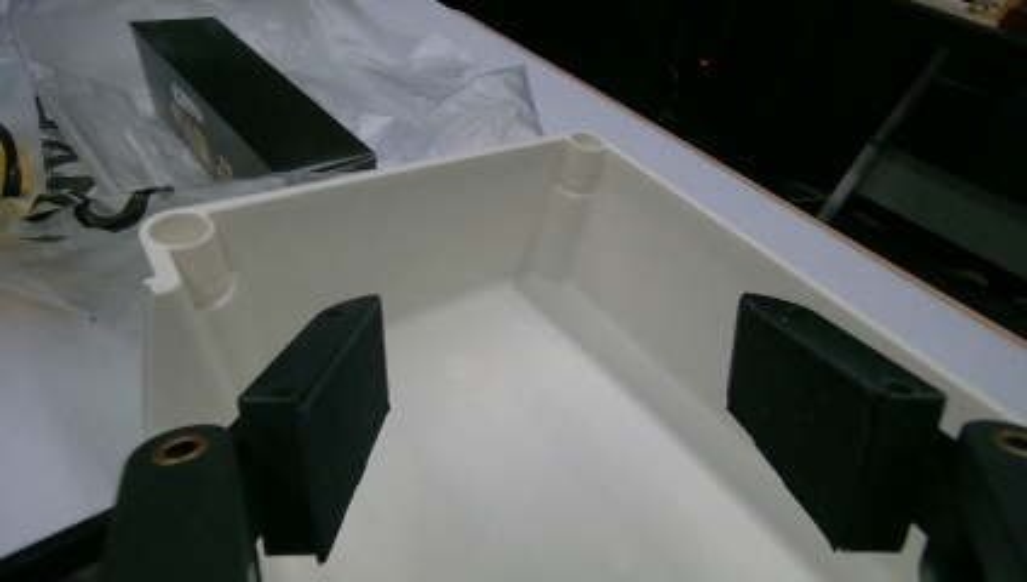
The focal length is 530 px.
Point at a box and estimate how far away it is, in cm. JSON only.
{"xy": [255, 127], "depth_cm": 24.5}
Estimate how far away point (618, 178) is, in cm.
25.1
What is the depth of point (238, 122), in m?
0.246
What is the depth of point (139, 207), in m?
0.171
